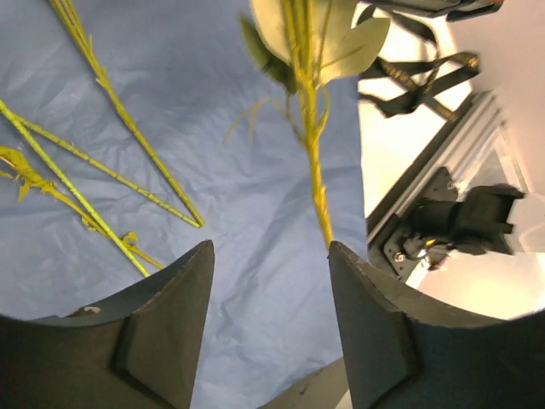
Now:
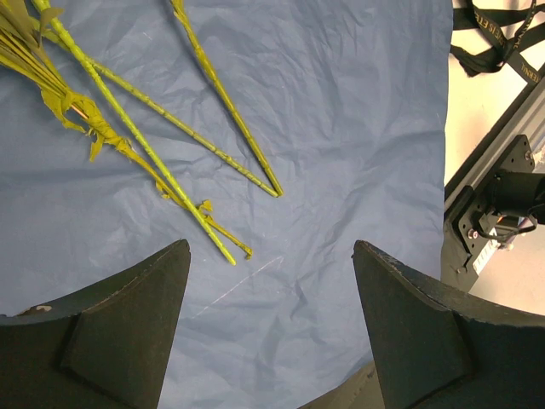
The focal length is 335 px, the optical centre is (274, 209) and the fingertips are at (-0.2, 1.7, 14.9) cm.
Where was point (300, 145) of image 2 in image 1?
[220, 182]
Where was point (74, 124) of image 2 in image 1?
[2, 171]
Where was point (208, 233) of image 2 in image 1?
[131, 261]
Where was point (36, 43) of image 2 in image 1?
out of view
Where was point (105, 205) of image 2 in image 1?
[34, 238]
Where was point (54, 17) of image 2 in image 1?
out of view
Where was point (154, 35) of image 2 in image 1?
[82, 95]
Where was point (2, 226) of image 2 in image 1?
out of view
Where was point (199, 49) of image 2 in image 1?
[120, 107]
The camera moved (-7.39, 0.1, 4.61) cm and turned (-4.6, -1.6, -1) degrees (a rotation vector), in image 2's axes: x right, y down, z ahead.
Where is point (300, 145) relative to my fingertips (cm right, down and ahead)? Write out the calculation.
Same point in image 1: (220, 182)
Lens distortion: small
With the camera's turn undone = (220, 182) rotated by (4.6, 1.6, 1) degrees = (230, 154)
Parallax in x = 230 − 300 = -70 px
Pixels from centre = 230 − 274 = -44 px
Depth = (focal length × move right − pixels from centre × move ahead) ÷ parallax = (335 × (-7.39) − (-44) × 4.61) ÷ (-70) = (-2475.65 − (-202.84)) ÷ (-70) = -2272.81 ÷ (-70) = 32.5 cm
Right of the camera = (x − centre x) × depth ÷ focal length = (300 − 274) × 32.5 ÷ 335 = 2.5 cm
Down from the camera = (y − centre y) × depth ÷ focal length = (145 − 209) × 32.5 ÷ 335 = -6.2 cm
Offset = (right, down, depth) − fingertips = (2.5, -6.2, 32.5) − (-0.2, 1.7, 14.9) = (2.7, -7.9, 17.6) cm
Between the fingers? no
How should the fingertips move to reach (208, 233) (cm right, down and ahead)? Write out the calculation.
Same point in image 1: (131, 261)
Lens distortion: small
With the camera's turn undone = (131, 261) rotated by (4.6, 1.6, 1) degrees = (143, 231)
Parallax in x = 143 − 208 = -65 px
Pixels from centre = 143 − 274 = -131 px
Depth = (focal length × move right − pixels from centre × move ahead) ÷ parallax = (335 × (-7.39) − (-131) × 4.61) ÷ (-65) = (-2475.65 − (-603.91)) ÷ (-65) = -1871.74 ÷ (-65) = 28.8 cm
Right of the camera = (x − centre x) × depth ÷ focal length = (208 − 274) × 28.8 ÷ 335 = -5.7 cm
Down from the camera = (y − centre y) × depth ÷ focal length = (233 − 209) × 28.8 ÷ 335 = 2.1 cm
Offset = (right, down, depth) − fingertips = (-5.7, 2.1, 28.8) − (-0.2, 1.7, 14.9) = (-5.5, 0.4, 13.9) cm
Between the fingers? no
